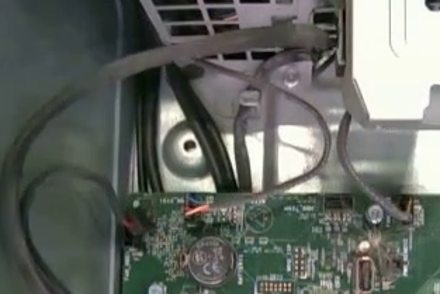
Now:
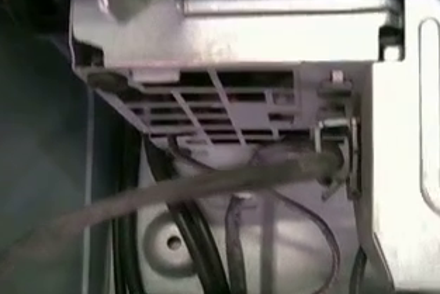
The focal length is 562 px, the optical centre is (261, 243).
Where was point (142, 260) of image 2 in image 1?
[162, 164]
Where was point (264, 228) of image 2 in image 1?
[267, 133]
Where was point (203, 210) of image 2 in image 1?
[214, 120]
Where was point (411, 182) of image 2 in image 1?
[382, 38]
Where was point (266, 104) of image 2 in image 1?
[270, 5]
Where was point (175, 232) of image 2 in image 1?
[190, 137]
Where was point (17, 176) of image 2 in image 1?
[69, 59]
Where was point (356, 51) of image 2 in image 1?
out of view
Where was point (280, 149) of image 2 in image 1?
[280, 60]
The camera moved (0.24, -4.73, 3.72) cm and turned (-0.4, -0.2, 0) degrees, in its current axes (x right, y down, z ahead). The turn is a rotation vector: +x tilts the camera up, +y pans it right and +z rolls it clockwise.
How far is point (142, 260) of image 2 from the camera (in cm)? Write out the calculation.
Match in image 1: (162, 164)
Lens distortion: small
Without the rotation = (162, 164) rotated by (0.4, 0.2, 0) degrees = (164, 160)
Parallax in y = 160 - 260 = -100 px
Pixels from centre = 160 - 243 = -83 px
Depth = (focal length * move down - pixels from centre * move ahead) / parallax = (562 * (-4.73) - (-83) * 3.72) / (-100) = (-2658.26 - (-308.76)) / (-100) = -2349.5 / (-100) = 23.5 cm
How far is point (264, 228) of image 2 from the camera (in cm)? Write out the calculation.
Match in image 1: (267, 133)
Lens distortion: small
Without the rotation = (267, 133) rotated by (0.4, 0.2, 0) degrees = (269, 129)
Parallax in y = 129 - 228 = -99 px
Pixels from centre = 129 - 243 = -114 px
Depth = (focal length * move down - pixels from centre * move ahead) / parallax = (562 * (-4.73) - (-114) * 3.72) / (-99) = (-2658.26 - (-424.08)) / (-99) = -2234.18 / (-99) = 22.6 cm
